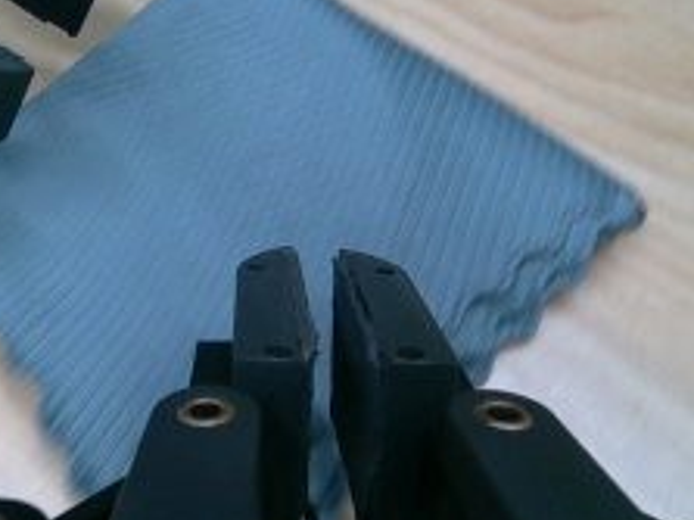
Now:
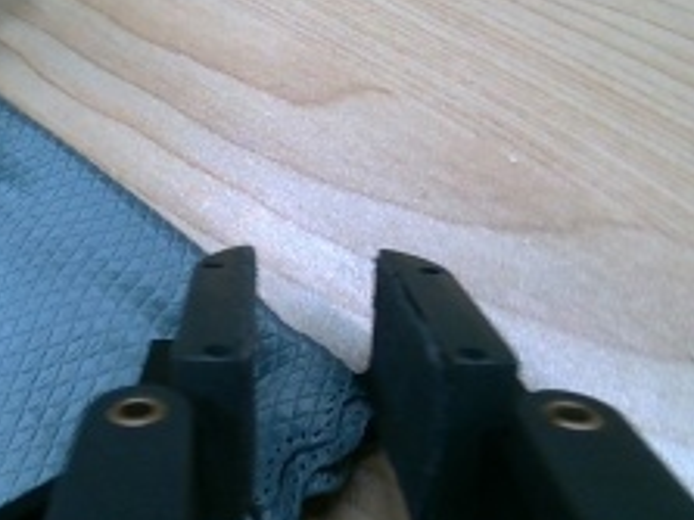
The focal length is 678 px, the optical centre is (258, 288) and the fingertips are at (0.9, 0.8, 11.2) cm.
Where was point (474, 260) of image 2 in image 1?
out of view
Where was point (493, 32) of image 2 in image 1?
out of view
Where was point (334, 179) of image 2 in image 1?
[586, 67]
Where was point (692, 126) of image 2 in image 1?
out of view
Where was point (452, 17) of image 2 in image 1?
out of view
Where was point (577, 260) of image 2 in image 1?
out of view
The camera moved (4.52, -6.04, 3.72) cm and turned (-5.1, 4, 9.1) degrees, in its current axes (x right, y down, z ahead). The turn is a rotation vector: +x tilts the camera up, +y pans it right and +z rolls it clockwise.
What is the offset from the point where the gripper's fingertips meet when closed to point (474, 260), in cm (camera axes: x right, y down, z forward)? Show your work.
Same point in image 1: out of view, so can't triangulate
Estimated depth ≈ 11.9 cm
Right of the camera = (x - centre x) · depth / focal length = (474 - 258) · 11.9 / 678 = 3.8 cm
Down from the camera = (y - centre y) · depth / focal length = (260 - 288) · 11.9 / 678 = -0.5 cm
From the fingertips = (right, down, depth) - fingertips = (3.8, -0.5, 11.9) - (0.9, 0.8, 11.2) = (2.9, -1.3, 0.7) cm
Would closing now pinch that exact spot? maybe
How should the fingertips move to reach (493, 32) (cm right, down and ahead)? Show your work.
Same point in image 1: out of view, so can't triangulate
Estimated depth ≈ 14.2 cm
Right of the camera = (x - centre x) · depth / focal length = (493 - 258) · 14.2 / 678 = 4.9 cm
Down from the camera = (y - centre y) · depth / focal length = (32 - 288) · 14.2 / 678 = -5.4 cm
From the fingertips = (right, down, depth) - fingertips = (4.9, -5.4, 14.2) - (0.9, 0.8, 11.2) = (4.0, -6.2, 3.0) cm
Would closing now pinch that exact spot? no
